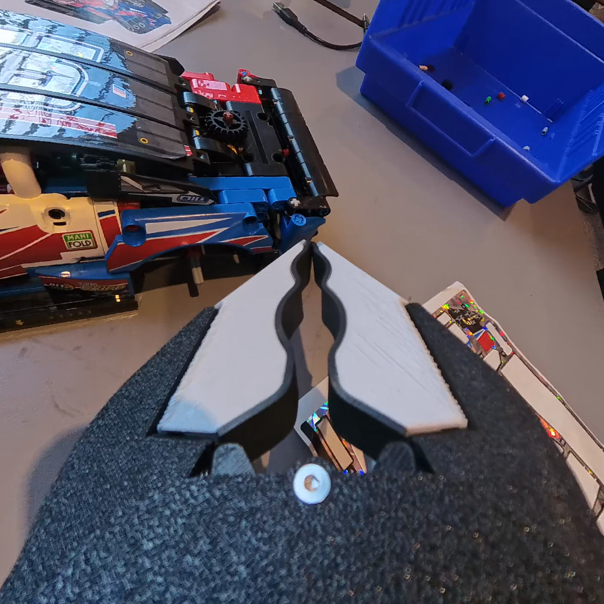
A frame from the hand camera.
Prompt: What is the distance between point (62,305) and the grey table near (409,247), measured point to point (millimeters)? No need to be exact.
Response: 210

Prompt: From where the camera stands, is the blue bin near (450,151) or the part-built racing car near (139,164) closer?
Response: part-built racing car

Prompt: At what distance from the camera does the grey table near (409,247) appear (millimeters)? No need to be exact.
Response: 235

